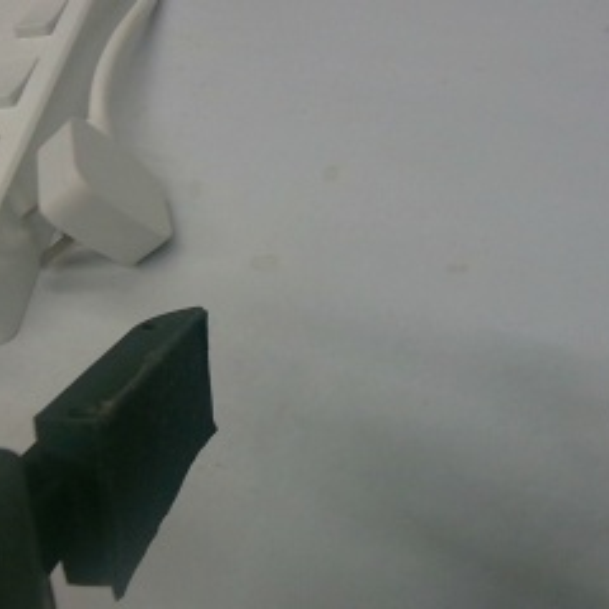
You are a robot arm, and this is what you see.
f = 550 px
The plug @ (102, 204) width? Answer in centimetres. roughly 4.3 centimetres
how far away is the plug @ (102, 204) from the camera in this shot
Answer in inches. roughly 5.9 inches
